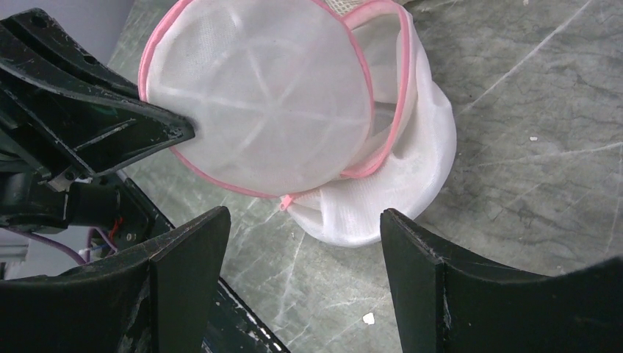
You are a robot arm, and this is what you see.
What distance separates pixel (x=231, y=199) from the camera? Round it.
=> 37 cm
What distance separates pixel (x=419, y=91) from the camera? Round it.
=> 21 cm
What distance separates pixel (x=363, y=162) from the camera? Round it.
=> 24 cm
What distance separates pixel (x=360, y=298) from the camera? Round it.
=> 26 cm
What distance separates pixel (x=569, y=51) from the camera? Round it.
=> 22 cm
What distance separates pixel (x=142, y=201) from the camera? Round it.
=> 46 cm
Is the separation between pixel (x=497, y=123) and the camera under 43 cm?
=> yes
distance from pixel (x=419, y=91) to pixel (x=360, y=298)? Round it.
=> 17 cm
